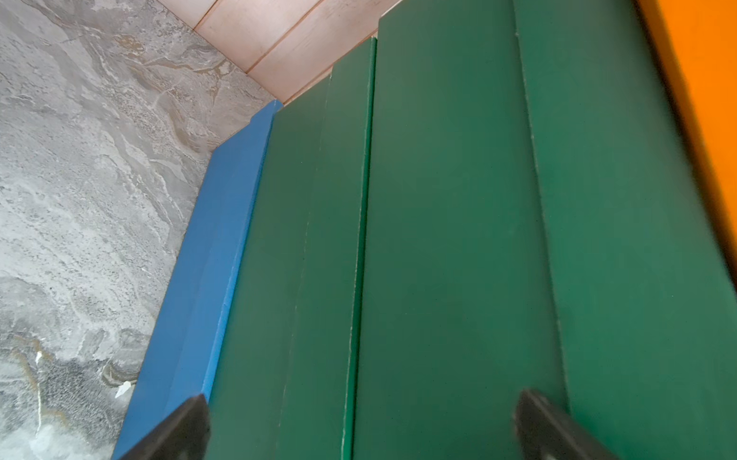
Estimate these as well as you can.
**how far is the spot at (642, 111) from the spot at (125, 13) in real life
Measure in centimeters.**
43.9

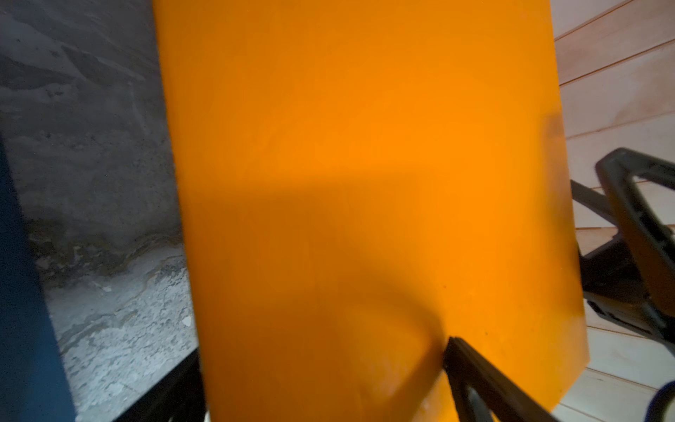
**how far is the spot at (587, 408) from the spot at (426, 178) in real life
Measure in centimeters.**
54.6

